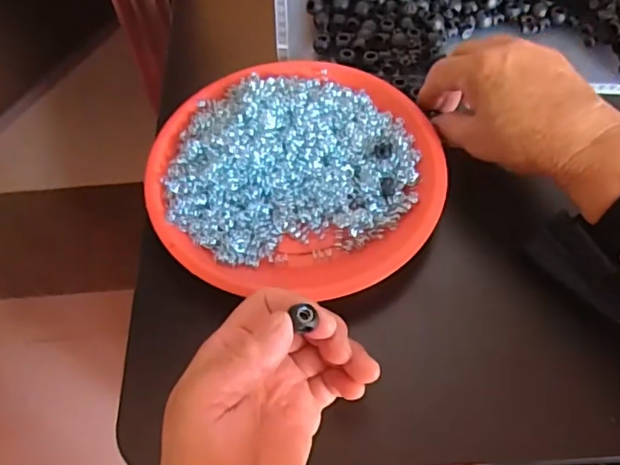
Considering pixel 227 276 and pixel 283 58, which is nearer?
pixel 227 276

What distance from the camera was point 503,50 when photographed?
0.349 m

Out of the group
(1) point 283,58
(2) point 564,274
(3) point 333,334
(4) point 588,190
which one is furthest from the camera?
(1) point 283,58

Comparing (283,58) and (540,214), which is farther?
(283,58)

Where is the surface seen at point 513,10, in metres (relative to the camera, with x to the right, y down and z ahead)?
(0.171, -0.187, 0.478)

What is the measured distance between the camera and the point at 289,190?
37.8 centimetres

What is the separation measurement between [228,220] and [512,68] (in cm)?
19.8

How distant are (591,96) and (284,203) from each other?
19.6cm

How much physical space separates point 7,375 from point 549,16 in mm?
1206

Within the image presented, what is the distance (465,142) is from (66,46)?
60.99 inches

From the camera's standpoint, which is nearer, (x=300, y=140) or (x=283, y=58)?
(x=300, y=140)

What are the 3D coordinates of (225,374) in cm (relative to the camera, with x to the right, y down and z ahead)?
(-3.8, 6.5, 25.8)

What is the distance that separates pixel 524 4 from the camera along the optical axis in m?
0.478

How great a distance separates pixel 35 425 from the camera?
121.5 cm

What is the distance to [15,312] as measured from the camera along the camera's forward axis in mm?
1206

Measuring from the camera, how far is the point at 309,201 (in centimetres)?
37.8

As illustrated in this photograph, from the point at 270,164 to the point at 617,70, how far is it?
28.4 cm

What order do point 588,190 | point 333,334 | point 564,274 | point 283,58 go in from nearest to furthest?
point 333,334
point 588,190
point 564,274
point 283,58

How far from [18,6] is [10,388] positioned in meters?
0.917

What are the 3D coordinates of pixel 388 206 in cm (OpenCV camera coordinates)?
(5.2, -1.7, 37.4)

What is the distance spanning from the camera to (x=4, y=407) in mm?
1193

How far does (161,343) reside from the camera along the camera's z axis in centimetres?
35.9

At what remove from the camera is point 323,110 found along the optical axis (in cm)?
39.7
